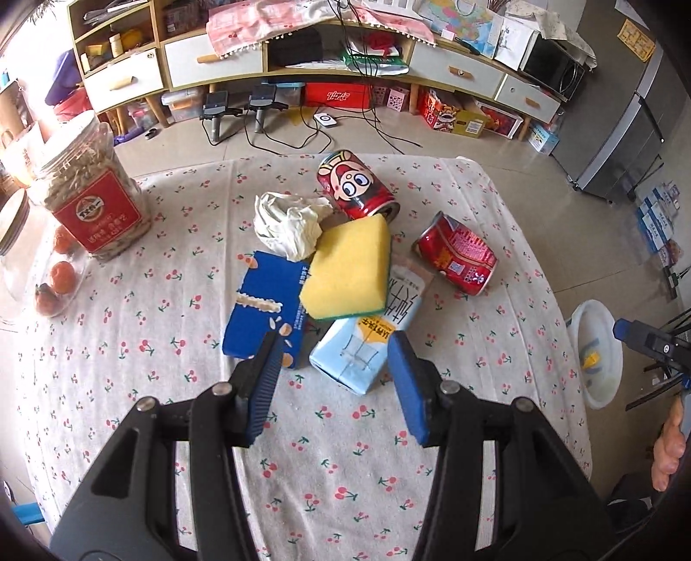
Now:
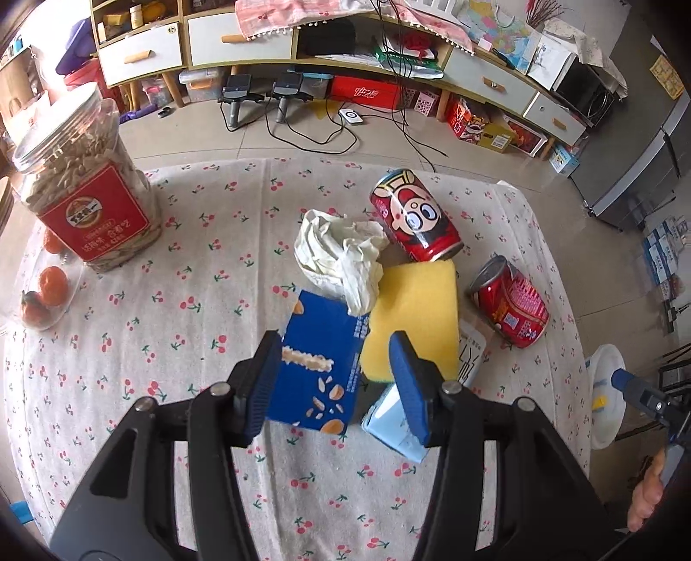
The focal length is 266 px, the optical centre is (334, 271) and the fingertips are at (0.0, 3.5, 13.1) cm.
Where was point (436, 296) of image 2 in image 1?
[366, 244]
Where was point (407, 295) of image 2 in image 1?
[341, 245]
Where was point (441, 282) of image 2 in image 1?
[371, 233]
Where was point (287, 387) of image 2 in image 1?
[244, 325]
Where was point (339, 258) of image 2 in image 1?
[281, 221]
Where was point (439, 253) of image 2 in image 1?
[372, 211]
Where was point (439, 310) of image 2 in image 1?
[368, 254]
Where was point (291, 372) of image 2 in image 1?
[247, 314]
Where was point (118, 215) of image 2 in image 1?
[116, 210]
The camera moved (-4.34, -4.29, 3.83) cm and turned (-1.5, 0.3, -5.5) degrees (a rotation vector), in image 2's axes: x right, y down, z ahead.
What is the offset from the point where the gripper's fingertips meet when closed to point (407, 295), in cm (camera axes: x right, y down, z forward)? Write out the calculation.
Match in image 1: (341, 245)
Lens distortion: small
With the camera's turn undone = (341, 245) rotated by (1.5, -0.3, 5.5) degrees = (342, 239)
Shift in x = 342 - 407 = -65 px
Pixels from centre = 342 - 334 = 8 px
Depth = (focal length * move right - pixels from centre * move ahead) / shift = (266 * (-4.34) - 8 * 3.83) / (-65) = (-1154.44 - 30.64) / (-65) = -1185.08 / (-65) = 18.2 cm
Right of the camera ~ 5.2 cm
Down from the camera ~ 1.7 cm
From the fingertips = (right, down, depth) - fingertips = (5.2, 1.7, 18.2) - (0.0, 3.5, 13.1) = (5.2, -1.8, 5.1) cm
Between the fingers? no
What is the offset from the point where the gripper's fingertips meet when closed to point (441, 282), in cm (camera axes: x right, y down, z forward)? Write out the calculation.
Match in image 1: (371, 233)
Lens distortion: too large to triangulate
Depth by eye ~ 17.0 cm
Right of the camera ~ 7.3 cm
Down from the camera ~ 0.8 cm
From the fingertips = (right, down, depth) - fingertips = (7.3, 0.8, 17.0) - (0.0, 3.5, 13.1) = (7.3, -2.7, 3.9) cm
Between the fingers? no
